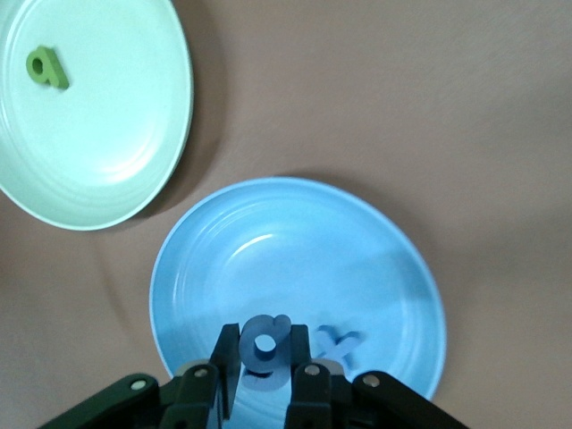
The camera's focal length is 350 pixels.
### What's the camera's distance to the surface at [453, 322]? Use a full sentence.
The photo places the surface at [453, 322] at a depth of 9.1 inches.

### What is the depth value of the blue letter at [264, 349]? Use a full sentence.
Relative to the camera, the blue letter at [264, 349] sits at a depth of 6.0 inches.

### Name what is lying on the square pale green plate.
The pale green plate is round, not square, and a green letter shape is lying on it.

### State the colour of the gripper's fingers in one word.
Black

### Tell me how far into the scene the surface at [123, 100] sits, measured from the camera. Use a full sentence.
The photo places the surface at [123, 100] at a depth of 10.4 inches.

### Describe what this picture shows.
A gripper reaches over a blue plate with two blue letter shapes, near a pale green plate holding a green letter shape, all on a brownish surface.

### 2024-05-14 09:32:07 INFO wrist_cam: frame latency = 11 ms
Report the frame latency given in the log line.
The frame latency is 11 ms.

